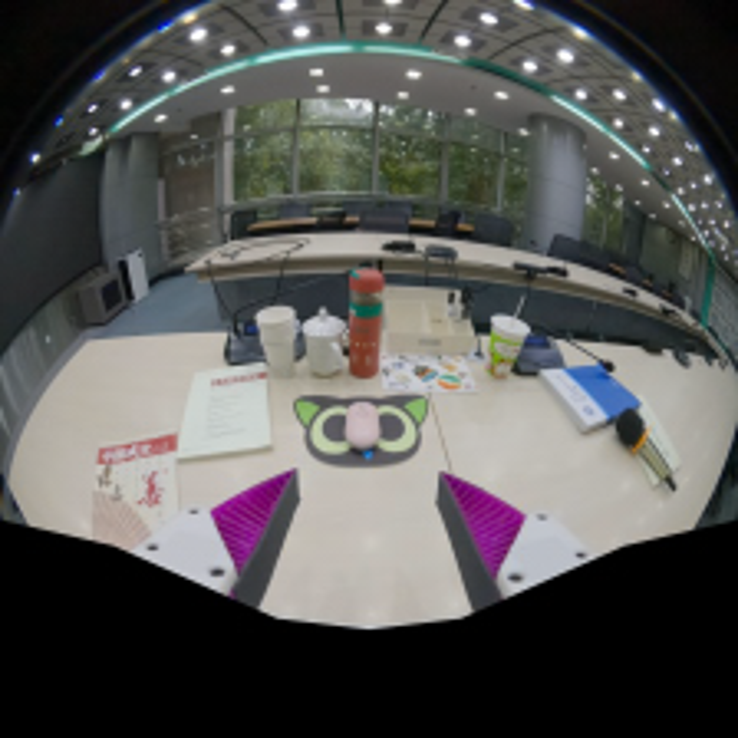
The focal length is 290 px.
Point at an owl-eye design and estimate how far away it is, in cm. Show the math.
Location: (324, 420)
Edges: (308, 431), (420, 431)
Apparent span = 420 - 308 = 112 px
True span ≈ 19.5 cm
Depth = focal length * true span / apparent span = 290 * 19.5 / 112 = 50.5 cm
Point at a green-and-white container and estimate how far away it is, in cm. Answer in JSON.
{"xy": [509, 334], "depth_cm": 54.7}
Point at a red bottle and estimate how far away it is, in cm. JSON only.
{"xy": [367, 284], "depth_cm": 50.8}
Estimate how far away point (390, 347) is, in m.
0.689
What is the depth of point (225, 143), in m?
3.178
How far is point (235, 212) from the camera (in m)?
3.709
